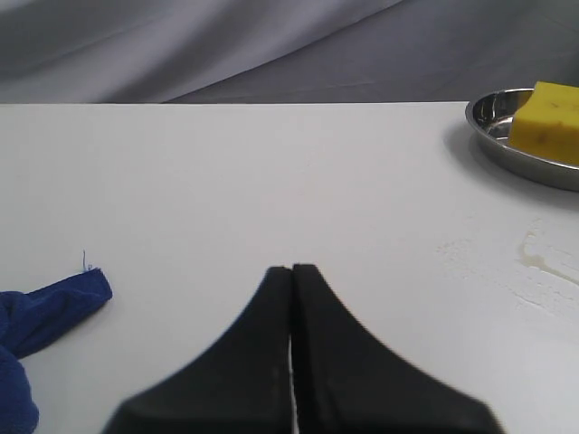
**If I'm looking through this camera, how far away is the spot at (38, 180)?**
50.7 cm.

**Between the spot at (23, 387) and the spot at (319, 188), how much farther out is the latter?**
21.7 cm.

**Tell me how far into the scene the spot at (490, 278) sits, measured from the camera.**
36.9 cm.

**Tell me: the spot at (219, 213) or the spot at (72, 337), which is nearer the camera?**
The spot at (72, 337).

**How far is the spot at (488, 324) from me, looking through this camera?**
32.9 cm.

